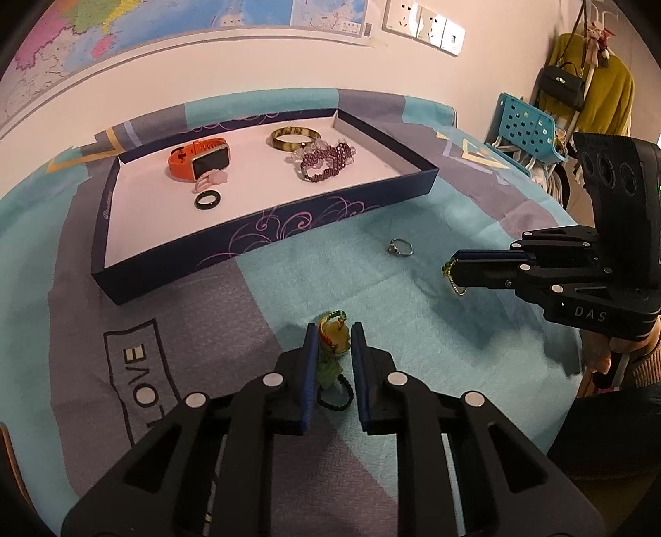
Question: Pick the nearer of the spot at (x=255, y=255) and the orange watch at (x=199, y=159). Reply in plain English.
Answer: That's the spot at (x=255, y=255).

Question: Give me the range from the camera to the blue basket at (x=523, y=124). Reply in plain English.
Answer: Estimated at 57.4cm.

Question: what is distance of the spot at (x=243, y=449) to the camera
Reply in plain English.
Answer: Close to 4.9cm.

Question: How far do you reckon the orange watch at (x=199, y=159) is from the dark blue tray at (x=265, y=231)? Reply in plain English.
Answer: Best guess: 11.2cm.

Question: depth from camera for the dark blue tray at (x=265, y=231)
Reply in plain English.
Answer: It's about 16.0cm away.

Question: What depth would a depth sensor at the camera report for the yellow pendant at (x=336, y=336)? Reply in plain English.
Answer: Around 12.7cm.

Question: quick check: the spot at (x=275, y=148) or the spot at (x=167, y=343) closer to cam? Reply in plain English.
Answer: Looks like the spot at (x=167, y=343).

